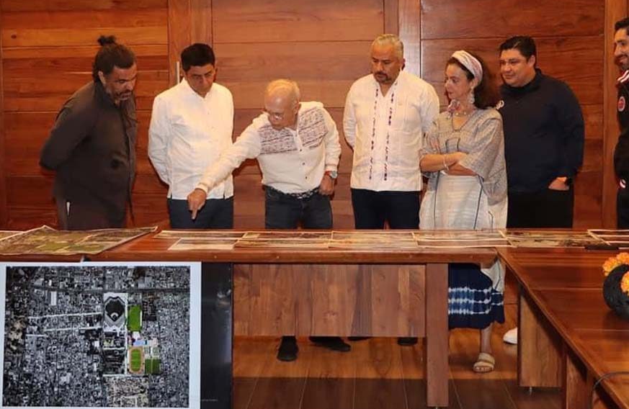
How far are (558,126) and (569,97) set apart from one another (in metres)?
0.15

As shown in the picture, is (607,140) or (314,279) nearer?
(314,279)

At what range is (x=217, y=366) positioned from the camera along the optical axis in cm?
339

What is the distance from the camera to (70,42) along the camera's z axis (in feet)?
18.5

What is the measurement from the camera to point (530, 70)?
4.29 metres

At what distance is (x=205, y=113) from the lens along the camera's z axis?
4.47 m

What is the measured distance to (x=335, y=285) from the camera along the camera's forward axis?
359 centimetres

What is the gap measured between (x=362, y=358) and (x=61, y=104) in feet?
8.95

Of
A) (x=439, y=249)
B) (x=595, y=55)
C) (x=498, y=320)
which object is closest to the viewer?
(x=439, y=249)

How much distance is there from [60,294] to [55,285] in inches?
1.6

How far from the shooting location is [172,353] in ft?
11.1

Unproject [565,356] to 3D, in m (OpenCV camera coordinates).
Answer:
(0.75, 0.45, 2.66)

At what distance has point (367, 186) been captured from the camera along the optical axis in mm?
4485

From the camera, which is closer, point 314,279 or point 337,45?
point 314,279

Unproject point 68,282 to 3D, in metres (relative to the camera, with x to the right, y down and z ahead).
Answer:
(-0.93, 0.30, 3.40)

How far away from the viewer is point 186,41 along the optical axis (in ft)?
18.1

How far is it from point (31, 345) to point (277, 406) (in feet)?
3.25

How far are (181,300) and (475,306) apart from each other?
51.3 inches

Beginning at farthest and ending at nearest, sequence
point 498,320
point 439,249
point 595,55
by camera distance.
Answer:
point 595,55 → point 498,320 → point 439,249

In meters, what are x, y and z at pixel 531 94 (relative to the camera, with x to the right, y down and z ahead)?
(1.05, -0.53, 4.31)

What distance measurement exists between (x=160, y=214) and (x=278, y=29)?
1.40 meters

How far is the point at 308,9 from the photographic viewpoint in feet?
17.9

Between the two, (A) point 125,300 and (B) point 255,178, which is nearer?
(A) point 125,300
